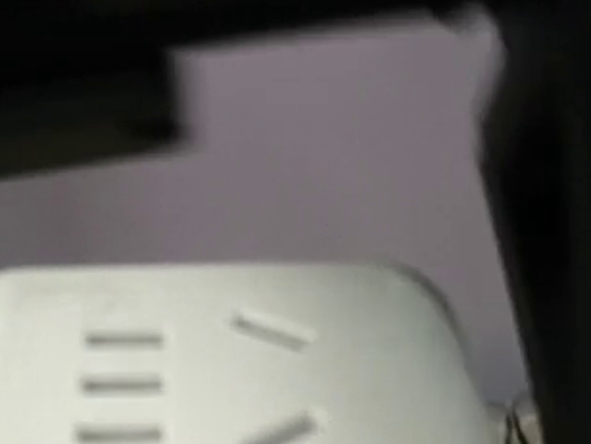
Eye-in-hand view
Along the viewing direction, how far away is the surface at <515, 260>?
about 14.0 cm
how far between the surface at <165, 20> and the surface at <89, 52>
about 1.4 cm
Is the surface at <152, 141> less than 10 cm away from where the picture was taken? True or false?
false
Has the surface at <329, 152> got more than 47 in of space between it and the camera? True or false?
false
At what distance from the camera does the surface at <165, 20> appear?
about 12.5 cm
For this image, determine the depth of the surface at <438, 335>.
about 10.0 cm
